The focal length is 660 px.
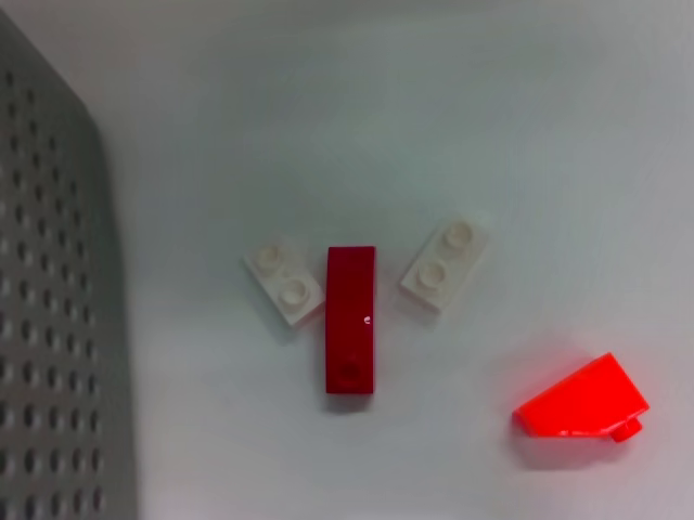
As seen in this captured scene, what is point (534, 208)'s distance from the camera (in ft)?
0.732

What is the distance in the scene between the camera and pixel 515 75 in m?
0.237

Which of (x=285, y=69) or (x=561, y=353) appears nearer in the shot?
(x=561, y=353)

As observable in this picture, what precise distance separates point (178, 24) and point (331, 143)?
83 millimetres

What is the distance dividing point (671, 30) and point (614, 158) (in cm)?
5.4

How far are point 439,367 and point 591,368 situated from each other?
0.045 meters

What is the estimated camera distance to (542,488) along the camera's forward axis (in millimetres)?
200

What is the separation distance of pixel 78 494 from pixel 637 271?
17.6 cm

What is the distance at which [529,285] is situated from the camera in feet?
0.710

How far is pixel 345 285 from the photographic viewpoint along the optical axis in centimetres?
21.2

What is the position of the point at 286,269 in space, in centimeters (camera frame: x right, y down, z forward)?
(-1.8, 0.2, 21.9)

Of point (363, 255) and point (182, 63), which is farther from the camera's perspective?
point (182, 63)

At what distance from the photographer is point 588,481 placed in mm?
198

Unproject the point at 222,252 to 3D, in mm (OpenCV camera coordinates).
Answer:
(-41, -4, 233)

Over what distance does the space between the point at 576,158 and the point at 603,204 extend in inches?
0.72

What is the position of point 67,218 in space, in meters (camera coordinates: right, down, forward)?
(-0.080, -0.013, 0.194)

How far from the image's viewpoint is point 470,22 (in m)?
0.246

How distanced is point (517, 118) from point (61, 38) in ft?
0.599

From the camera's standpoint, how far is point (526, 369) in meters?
0.209

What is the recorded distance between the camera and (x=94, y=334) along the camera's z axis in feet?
0.637

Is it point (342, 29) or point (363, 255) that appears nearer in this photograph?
point (363, 255)
